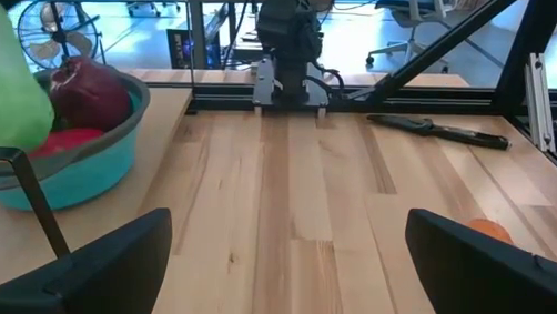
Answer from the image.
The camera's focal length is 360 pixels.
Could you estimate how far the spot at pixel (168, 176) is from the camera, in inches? Estimated at 18.1 inches.
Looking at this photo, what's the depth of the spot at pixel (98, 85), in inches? I'd say 13.9 inches.
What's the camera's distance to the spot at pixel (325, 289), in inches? The camera is 12.9 inches from the spot at pixel (325, 289).
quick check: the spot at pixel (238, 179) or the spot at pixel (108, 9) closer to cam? the spot at pixel (238, 179)
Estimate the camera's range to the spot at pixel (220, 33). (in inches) Estimated at 112.1 inches.
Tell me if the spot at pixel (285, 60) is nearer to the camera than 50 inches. yes
